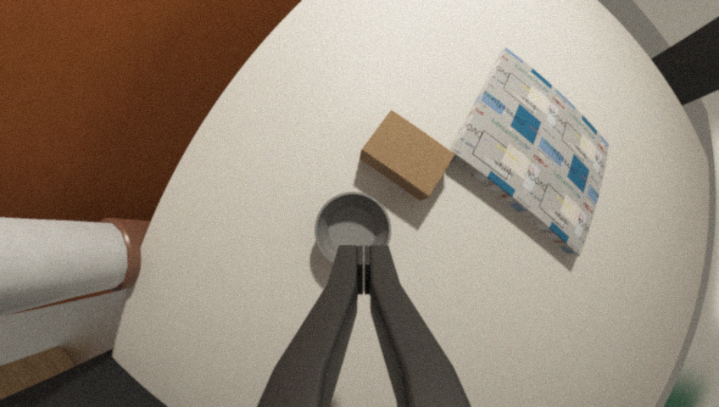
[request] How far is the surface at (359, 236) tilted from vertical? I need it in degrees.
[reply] 90 deg
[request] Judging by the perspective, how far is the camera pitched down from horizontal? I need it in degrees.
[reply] 84 deg
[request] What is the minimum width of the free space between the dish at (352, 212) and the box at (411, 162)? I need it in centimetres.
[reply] 2.9 centimeters
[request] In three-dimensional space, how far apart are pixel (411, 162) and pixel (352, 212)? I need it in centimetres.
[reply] 7.2 centimeters
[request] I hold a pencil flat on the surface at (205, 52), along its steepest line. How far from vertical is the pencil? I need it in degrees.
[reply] 0 deg
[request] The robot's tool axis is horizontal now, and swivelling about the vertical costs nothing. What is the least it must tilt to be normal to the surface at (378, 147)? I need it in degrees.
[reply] 90 deg
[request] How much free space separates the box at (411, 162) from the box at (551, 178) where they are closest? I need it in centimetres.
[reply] 0.5 centimeters
